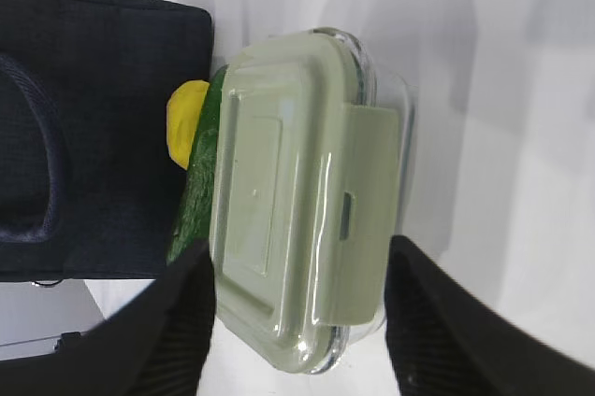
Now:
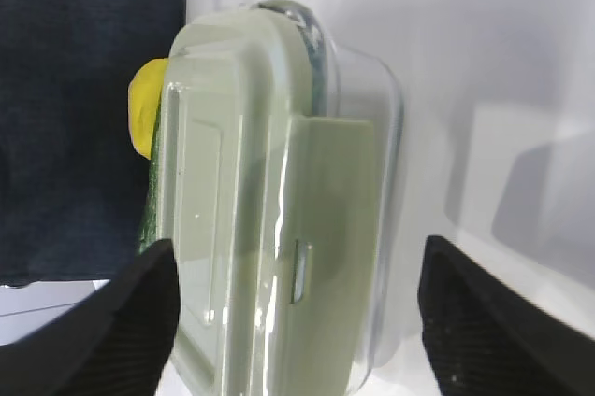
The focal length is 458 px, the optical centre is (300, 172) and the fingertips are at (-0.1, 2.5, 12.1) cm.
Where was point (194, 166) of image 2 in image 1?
[251, 153]
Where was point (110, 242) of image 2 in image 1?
[139, 243]
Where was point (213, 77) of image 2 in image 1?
[277, 81]
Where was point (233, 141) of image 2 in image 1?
[294, 127]
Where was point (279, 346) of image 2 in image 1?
[331, 269]
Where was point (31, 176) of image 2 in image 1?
[78, 179]
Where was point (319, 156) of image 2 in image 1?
[362, 133]
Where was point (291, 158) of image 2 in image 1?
[343, 134]
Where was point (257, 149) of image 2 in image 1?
[315, 131]
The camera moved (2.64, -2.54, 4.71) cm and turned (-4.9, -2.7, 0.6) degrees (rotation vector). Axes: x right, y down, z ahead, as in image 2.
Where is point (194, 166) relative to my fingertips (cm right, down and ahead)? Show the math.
Match in image 1: (251, 153)
Lens distortion: small
With the camera's turn undone = (251, 153) rotated by (4.9, 2.7, -0.6) degrees = (272, 114)
Parallax in x = 272 − 194 = 78 px
Pixels from centre = 272 − 300 = -28 px
Depth = (focal length × move right − pixels from centre × move ahead) / parallax = (458 × 2.64 − (-28) × 4.71) / 78 = (1209.12 − (-131.88)) / 78 = 1341 / 78 = 17.2 cm
Right of the camera = (x − centre x) × depth / focal length = (194 − 300) × 17.2 / 458 = -4.0 cm
Down from the camera = (y − centre y) × depth / focal length = (166 − 172) × 17.2 / 458 = -0.2 cm
Offset = (right, down, depth) − fingertips = (-4.0, -0.2, 17.2) − (-0.1, 2.5, 12.1) = (-3.9, -2.7, 5.1) cm
Between the fingers? no
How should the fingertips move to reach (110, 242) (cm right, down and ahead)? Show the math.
Match in image 1: (139, 243)
Lens distortion: small
With the camera's turn undone = (139, 243) rotated by (4.9, 2.7, -0.6) degrees = (165, 204)
Parallax in x = 165 − 110 = 55 px
Pixels from centre = 165 − 300 = -135 px
Depth = (focal length × move right − pixels from centre × move ahead) / parallax = (458 × 2.64 − (-135) × 4.71) / 55 = (1209.12 − (-635.85)) / 55 = 1844.97 / 55 = 33.5 cm
Right of the camera = (x − centre x) × depth / focal length = (110 − 300) × 33.5 / 458 = -13.9 cm
Down from the camera = (y − centre y) × depth / focal length = (242 − 172) × 33.5 / 458 = 5.1 cm
Offset = (right, down, depth) − fingertips = (-13.9, 5.1, 33.5) − (-0.1, 2.5, 12.1) = (-13.8, 2.6, 21.4) cm
Between the fingers? no
